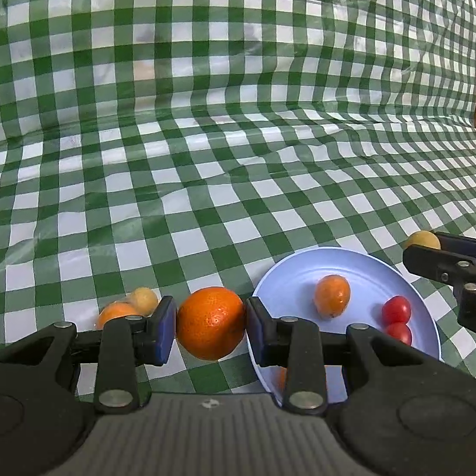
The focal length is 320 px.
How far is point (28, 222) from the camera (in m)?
0.335
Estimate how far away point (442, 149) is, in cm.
59.6
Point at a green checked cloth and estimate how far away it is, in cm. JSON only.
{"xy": [172, 115], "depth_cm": 51.2}
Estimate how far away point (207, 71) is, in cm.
49.2
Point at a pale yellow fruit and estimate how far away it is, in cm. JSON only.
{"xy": [143, 297], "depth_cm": 27.7}
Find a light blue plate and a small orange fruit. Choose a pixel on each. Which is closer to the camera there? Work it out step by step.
Light blue plate: pixel (285, 289), depth ≈ 30.9 cm
Small orange fruit: pixel (210, 323), depth ≈ 13.7 cm
Comparison: 13.7 < 30.9
Closer to the camera: small orange fruit
